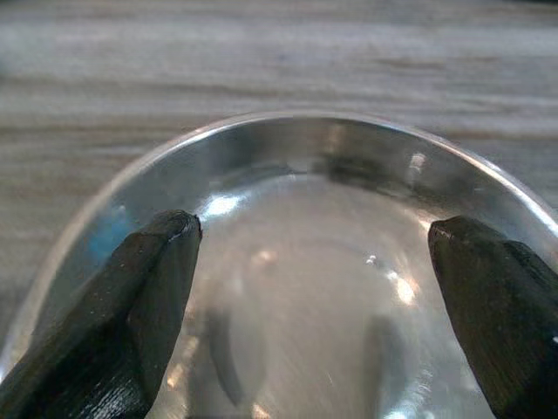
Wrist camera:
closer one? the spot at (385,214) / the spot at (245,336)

the spot at (245,336)

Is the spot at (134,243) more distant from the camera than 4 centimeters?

yep

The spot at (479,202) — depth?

15.1 centimeters

